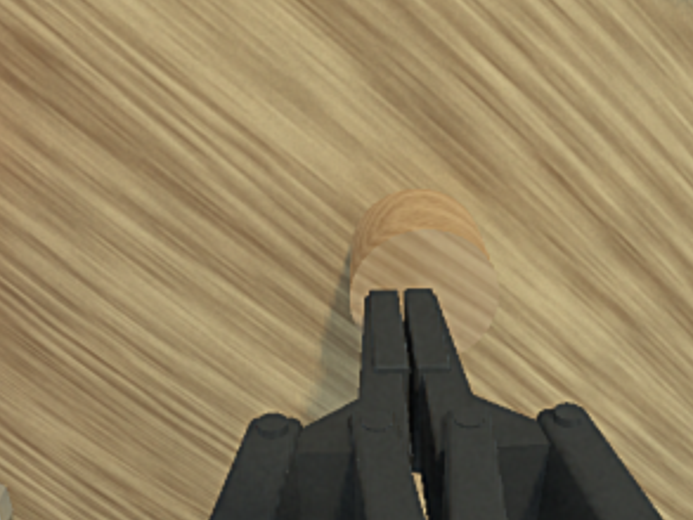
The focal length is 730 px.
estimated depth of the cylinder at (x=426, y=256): 0.157 m
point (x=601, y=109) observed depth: 0.169 m
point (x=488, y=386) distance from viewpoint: 0.202 m
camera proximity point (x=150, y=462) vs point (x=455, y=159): point (x=455, y=159)
